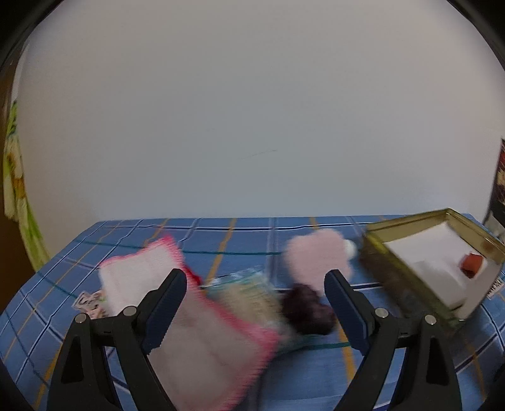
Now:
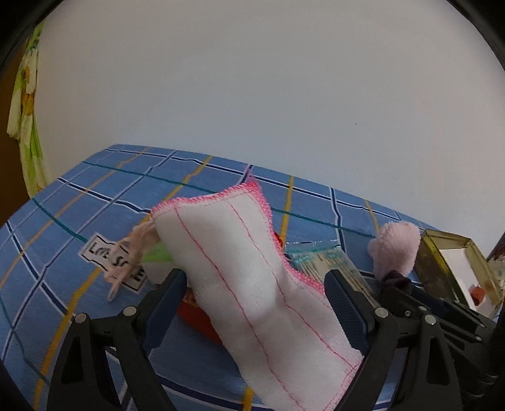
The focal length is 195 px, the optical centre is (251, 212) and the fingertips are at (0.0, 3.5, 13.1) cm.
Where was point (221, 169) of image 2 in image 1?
[174, 228]
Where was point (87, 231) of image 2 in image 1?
[77, 291]
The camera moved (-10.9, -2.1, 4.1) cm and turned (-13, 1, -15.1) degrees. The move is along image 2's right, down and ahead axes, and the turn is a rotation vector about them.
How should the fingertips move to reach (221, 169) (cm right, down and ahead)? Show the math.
Same point in image 1: (174, 228)
Lens distortion: too large to triangulate
Depth ≈ 34.0 cm
Right of the camera ≈ -5.4 cm
Down from the camera ≈ -7.7 cm
Offset = (right, down, depth) − fingertips = (-5.4, -7.7, 34.0) − (0.0, 3.5, 13.1) = (-5.4, -11.2, 20.9) cm
Is that point where the fingertips would close? no
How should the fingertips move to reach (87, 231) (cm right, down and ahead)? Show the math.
Same point in image 1: (77, 291)
Lens distortion: too large to triangulate
Depth ≈ 17.7 cm
Right of the camera ≈ -20.5 cm
Down from the camera ≈ 2.4 cm
Offset = (right, down, depth) − fingertips = (-20.5, 2.4, 17.7) − (0.0, 3.5, 13.1) = (-20.5, -1.1, 4.6) cm
Is that point where the fingertips would close? no
